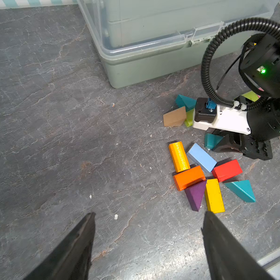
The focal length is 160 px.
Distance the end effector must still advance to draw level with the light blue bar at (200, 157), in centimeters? 21.6 cm
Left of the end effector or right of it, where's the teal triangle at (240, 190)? Right
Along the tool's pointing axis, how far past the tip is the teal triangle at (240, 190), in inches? 6.7 in
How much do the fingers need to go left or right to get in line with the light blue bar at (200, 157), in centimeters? Right: 11.2 cm
